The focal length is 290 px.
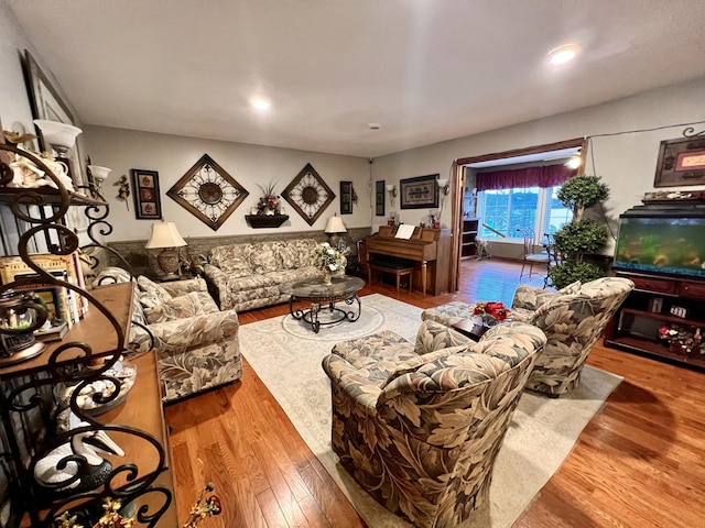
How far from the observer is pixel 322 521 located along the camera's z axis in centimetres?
137

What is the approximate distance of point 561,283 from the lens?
10.6ft

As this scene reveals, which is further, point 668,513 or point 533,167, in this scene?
point 533,167

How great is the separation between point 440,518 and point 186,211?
15.2 feet

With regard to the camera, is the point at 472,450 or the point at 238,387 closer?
the point at 472,450

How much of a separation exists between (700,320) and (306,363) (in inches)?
137

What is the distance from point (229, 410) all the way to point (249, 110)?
2.88 m

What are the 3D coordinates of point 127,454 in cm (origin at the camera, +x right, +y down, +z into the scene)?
(-81, 69, 106)

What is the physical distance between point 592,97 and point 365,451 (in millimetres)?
3740

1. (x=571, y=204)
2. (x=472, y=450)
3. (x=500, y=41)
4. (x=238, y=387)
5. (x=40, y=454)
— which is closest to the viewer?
(x=40, y=454)

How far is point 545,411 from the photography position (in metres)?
2.05

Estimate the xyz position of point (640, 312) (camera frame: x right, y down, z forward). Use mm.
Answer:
(2690, 458, 2742)

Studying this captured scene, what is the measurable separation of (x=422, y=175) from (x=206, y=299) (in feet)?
12.8

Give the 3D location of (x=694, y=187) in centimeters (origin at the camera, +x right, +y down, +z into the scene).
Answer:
(303, -68, 260)

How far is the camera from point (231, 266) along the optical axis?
446 centimetres

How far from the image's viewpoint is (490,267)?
7.21m

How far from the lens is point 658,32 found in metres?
1.83

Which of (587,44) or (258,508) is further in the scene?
(587,44)

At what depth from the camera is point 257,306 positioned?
13.7 ft

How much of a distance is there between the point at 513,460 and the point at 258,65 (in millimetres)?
3110

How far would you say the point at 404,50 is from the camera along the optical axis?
6.59ft

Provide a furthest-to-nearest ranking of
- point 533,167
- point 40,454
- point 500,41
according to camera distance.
point 533,167 → point 500,41 → point 40,454

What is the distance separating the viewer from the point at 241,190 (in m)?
4.76
